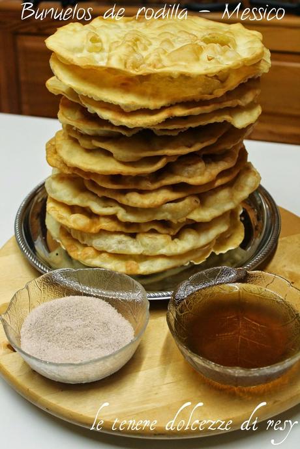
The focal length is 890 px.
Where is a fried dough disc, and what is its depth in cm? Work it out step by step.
Location: (152, 84)
Edge pixels: (64, 84), (267, 70)
Apparent span = √((267 − 64)² + (84 − 70)²) = 203 px
Physical span ≈ 19.9 cm
Depth = focal length × physical span / apparent span = 890 × 19.9 / 203 = 87.2 cm
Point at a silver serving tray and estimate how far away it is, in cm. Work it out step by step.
Location: (167, 279)
Edge pixels: (17, 240), (275, 242)
Apparent span = √((275 − 17)² + (242 − 240)²) = 258 px
Physical span ≈ 29.7 cm
Depth = focal length × physical span / apparent span = 890 × 29.7 / 258 = 102.5 cm
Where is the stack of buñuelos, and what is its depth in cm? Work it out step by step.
Location: (151, 140)
Edge pixels: (128, 273), (175, 19)
Apparent span = √((175 − 128)² + (273 − 19)²) = 258 px
Physical span ≈ 26.9 cm
Depth = focal length × physical span / apparent span = 890 × 26.9 / 258 = 92.8 cm
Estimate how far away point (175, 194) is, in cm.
92.5
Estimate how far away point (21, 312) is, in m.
0.896
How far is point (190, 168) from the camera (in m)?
0.919
